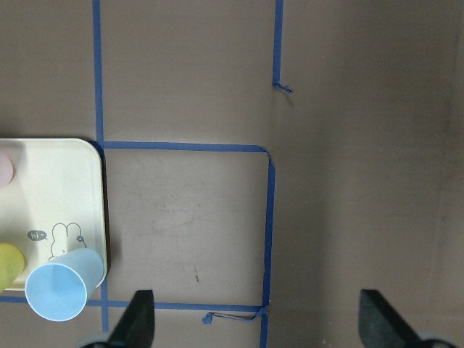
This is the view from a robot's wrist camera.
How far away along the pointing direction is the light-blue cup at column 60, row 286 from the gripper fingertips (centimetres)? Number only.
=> 29.1
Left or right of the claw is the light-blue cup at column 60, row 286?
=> left
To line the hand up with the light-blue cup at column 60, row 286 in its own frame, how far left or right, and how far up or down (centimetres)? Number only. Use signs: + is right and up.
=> (-25.2, -12.8)
